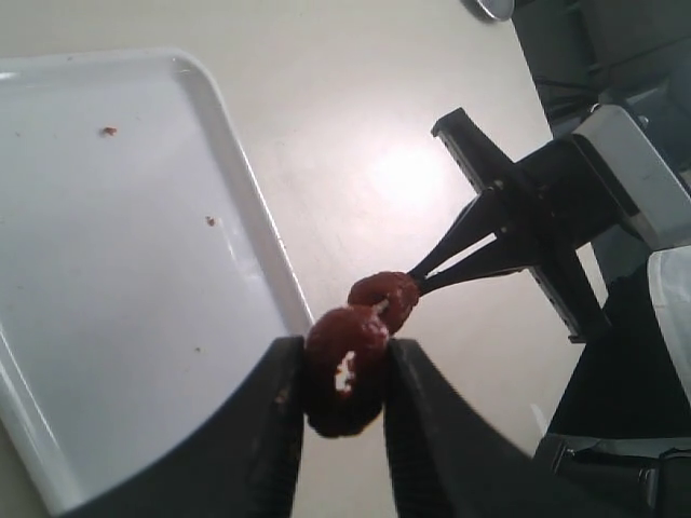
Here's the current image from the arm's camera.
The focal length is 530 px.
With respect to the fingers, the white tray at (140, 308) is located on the left.
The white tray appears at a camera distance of 30.2 centimetres.
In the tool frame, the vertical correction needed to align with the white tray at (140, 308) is 7.3 centimetres down.
